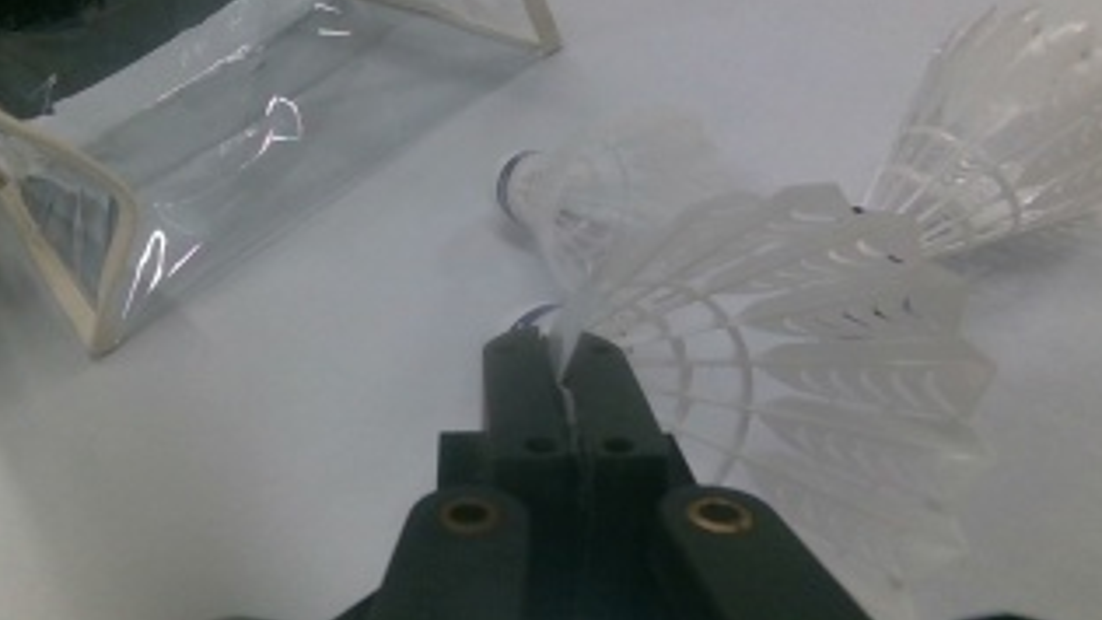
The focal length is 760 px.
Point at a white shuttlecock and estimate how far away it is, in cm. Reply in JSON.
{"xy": [1033, 127], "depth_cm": 17.9}
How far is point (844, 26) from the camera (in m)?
0.299
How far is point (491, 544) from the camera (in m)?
0.068
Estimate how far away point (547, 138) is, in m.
0.309
